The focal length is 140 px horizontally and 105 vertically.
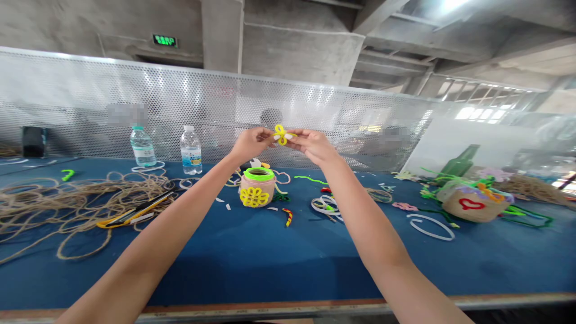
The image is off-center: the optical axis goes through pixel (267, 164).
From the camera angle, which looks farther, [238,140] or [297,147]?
[297,147]

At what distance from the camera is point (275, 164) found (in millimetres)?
769

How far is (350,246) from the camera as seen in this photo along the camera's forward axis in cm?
27.0

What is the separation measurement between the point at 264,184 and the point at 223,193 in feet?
0.540

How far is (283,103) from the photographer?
26.99 inches

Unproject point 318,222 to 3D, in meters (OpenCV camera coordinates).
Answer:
(0.125, 0.188, 0.351)

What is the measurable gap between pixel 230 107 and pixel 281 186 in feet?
1.683

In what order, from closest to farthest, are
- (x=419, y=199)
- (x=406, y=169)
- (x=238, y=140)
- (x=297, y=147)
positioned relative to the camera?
1. (x=238, y=140)
2. (x=297, y=147)
3. (x=419, y=199)
4. (x=406, y=169)

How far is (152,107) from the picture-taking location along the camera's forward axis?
623 mm

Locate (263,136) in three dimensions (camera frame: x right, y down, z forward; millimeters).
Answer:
(-10, -85, 324)

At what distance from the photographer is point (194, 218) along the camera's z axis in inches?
8.77

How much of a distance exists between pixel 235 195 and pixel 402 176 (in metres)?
0.891

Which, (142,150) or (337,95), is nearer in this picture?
(142,150)

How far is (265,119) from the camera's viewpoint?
2.279 ft

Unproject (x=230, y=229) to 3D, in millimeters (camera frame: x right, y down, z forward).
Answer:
(-77, 182, 302)

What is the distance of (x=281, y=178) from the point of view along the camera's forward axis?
1.984 feet

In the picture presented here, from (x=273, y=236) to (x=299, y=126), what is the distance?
0.633 metres

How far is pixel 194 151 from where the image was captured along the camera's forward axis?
0.526m

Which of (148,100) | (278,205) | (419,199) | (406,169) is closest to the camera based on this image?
(278,205)

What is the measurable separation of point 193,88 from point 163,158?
1.483ft

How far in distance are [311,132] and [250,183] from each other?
210 mm

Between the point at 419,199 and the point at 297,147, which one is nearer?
the point at 297,147

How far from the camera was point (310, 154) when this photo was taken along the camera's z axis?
1.000ft
